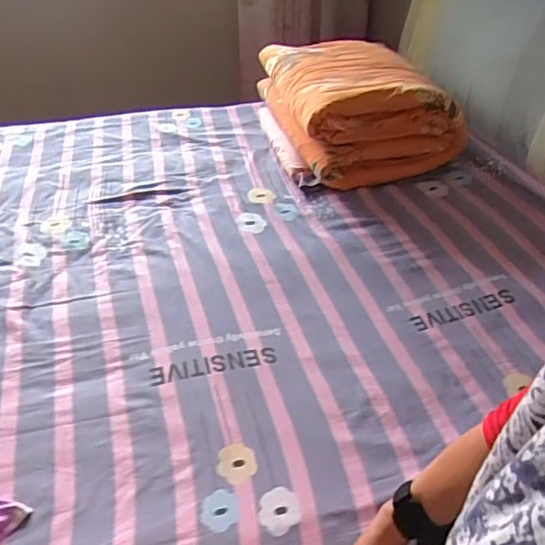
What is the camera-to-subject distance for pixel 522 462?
0.29 m

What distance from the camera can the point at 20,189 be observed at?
1507 mm

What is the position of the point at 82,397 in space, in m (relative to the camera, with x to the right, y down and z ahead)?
(-0.364, 0.239, 1.009)

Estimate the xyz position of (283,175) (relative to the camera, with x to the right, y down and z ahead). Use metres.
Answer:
(0.033, -0.284, 1.545)

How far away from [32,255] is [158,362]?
0.46m

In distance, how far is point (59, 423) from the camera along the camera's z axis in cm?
96.3

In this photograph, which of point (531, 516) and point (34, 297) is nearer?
point (531, 516)

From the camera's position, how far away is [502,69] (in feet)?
4.69

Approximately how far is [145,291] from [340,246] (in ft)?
1.62

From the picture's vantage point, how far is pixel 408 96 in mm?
1410

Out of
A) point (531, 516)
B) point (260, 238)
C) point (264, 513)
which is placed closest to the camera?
point (531, 516)

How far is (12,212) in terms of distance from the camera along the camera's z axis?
4.639ft

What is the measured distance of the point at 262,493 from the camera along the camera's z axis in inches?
34.55

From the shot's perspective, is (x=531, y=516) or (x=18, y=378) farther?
(x=18, y=378)

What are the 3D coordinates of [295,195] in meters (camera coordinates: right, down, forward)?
(0.064, -0.218, 1.489)

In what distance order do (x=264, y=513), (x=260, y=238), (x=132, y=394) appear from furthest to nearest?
(x=260, y=238), (x=132, y=394), (x=264, y=513)

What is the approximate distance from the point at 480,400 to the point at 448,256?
415mm

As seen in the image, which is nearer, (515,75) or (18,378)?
(18,378)

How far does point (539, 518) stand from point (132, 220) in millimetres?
1288

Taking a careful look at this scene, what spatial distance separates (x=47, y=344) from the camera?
1.09 m

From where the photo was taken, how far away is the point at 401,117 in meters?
1.43

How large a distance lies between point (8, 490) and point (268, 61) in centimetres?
143.3

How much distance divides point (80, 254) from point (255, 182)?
0.54 metres
